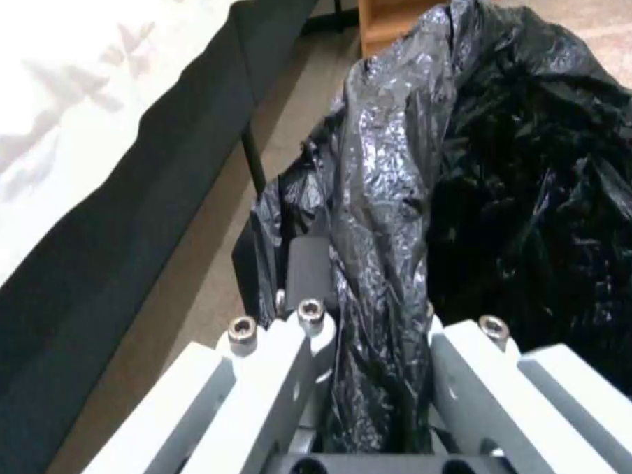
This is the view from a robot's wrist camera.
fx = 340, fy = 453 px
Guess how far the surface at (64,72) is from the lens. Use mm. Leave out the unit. 189
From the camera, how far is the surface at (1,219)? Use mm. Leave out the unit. 174
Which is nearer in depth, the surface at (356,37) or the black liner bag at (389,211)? black liner bag at (389,211)
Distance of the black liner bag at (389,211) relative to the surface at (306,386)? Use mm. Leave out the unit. 43
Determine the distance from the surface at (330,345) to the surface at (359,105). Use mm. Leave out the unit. 58
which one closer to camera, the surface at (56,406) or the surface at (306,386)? surface at (306,386)
